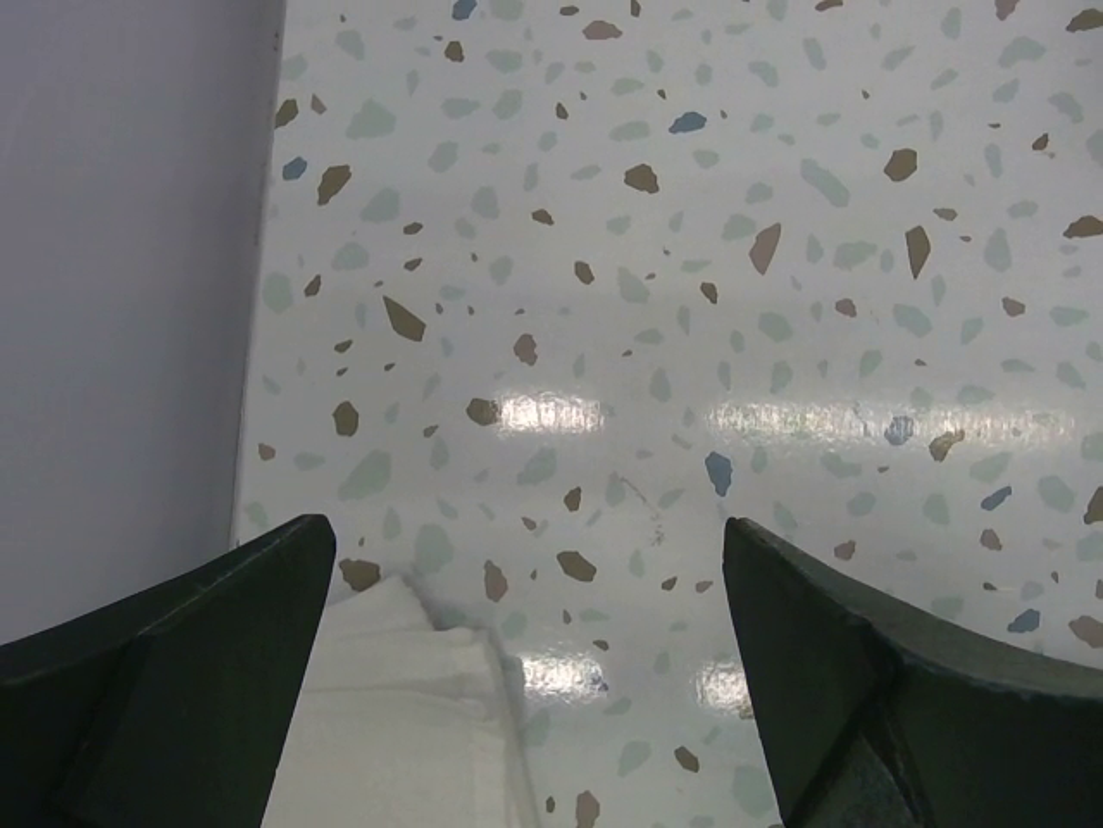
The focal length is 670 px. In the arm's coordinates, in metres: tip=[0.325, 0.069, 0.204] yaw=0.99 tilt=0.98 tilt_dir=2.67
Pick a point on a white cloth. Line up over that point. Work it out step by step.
White cloth: pixel (404, 733)
Where the gripper would land: (599, 516)
Error right in the image: about -0.089 m
Error up in the image: about -0.101 m
Image right, in the arm's axes = (cos(yaw), sin(yaw)) = (cos(0.99), sin(0.99)) = (0.549, 0.836)
Image up, in the arm's axes = (-sin(yaw), cos(yaw)) = (-0.836, 0.549)
Move = error right * image right + error up * image up = -0.089 * (0.549, 0.836) + (-0.101) * (-0.836, 0.549) = (0.036, -0.130) m
New position = tip + move = (0.325, 0.069) + (0.036, -0.130) = (0.361, -0.061) m
Distance to move = sqrt(0.036^2 + (-0.130)^2) = 0.135 m
Lined up to begin with (within 0.02 m)? 0.135 >= 0.02, so no
